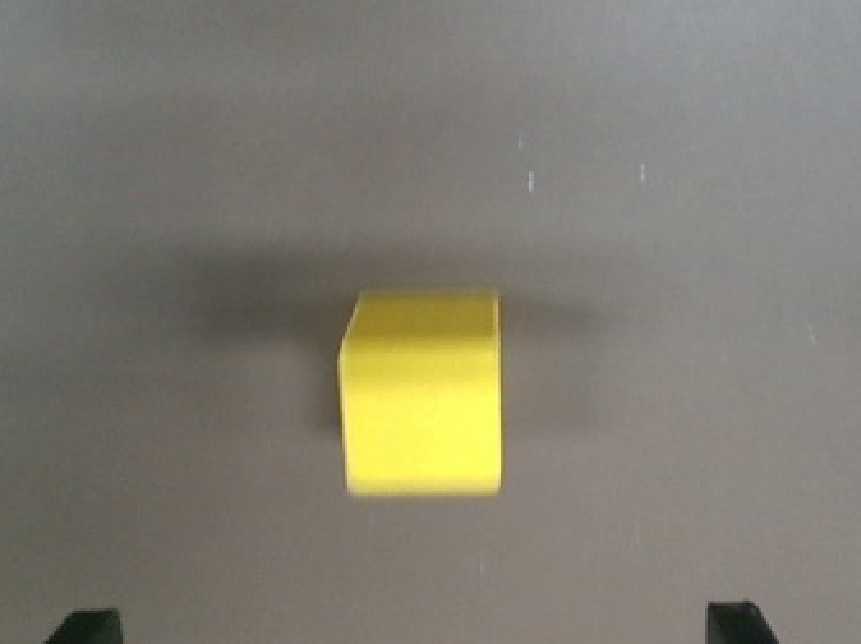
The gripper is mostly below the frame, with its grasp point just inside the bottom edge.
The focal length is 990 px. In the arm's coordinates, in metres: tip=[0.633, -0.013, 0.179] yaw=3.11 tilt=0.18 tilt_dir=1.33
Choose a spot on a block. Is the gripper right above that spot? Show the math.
Block: at (425, 389)
Going straight down, the gripper lands at: (465, 278)
Offset right in the image ≈ -0.010 m
Offset up in the image ≈ -0.018 m
Image right, in the arm's axes = (cos(yaw), sin(yaw)) = (cos(3.11), sin(3.11)) = (-1.000, 0.032)
Image up, in the arm's axes = (-sin(yaw), cos(yaw)) = (-0.032, -1.000)
Move = offset right × image right + offset up × image up = -0.010 × (-1.000, 0.032) + (-0.018) × (-0.032, -1.000) = (0.011, 0.018) m
New position = tip + move = (0.633, -0.013) + (0.011, 0.018) = (0.644, 0.005) m
Distance to move = √(0.011² + 0.018²) = 0.021 m
Lined up (within 0.02 m)? 0.021 ≥ 0.02, so no
